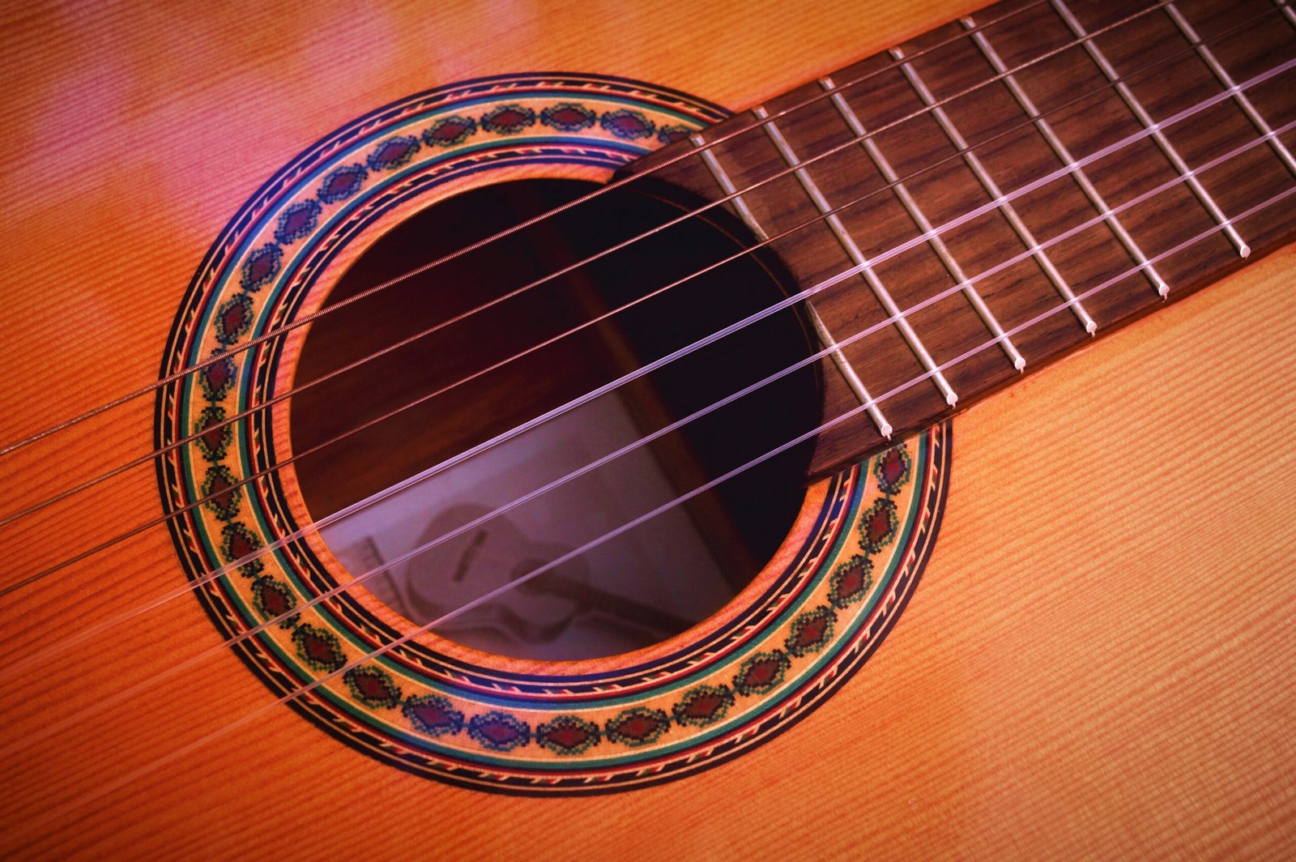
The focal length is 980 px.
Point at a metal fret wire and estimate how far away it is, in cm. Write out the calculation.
Position in the image: (859, 261)
Edges: (758, 108), (952, 403)
Size in the image = √((952 − 758)² + (403 − 108)²) = 353 px
True size ≈ 5.3 cm
Depth = focal length × true size ÷ size in the image = 980 × 5.3 ÷ 353 = 14.7 cm
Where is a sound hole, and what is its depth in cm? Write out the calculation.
Position in the image: (555, 449)
Edges: (295, 429), (816, 414)
Size in the image = √((816 − 295)² + (429 − 414)²) = 521 px
True size ≈ 9.7 cm
Depth = focal length × true size ÷ size in the image = 980 × 9.7 ÷ 521 = 18.2 cm
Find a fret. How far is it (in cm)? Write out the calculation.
Position in the image: (809, 305)
Edges: (695, 136), (889, 437)
Size in the image = √((889 − 695)² + (437 − 136)²) = 358 px
True size ≈ 5.3 cm
Depth = focal length × true size ÷ size in the image = 980 × 5.3 ÷ 358 = 14.5 cm
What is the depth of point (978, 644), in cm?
14.1
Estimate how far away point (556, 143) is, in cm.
15.5
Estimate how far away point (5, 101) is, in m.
0.148
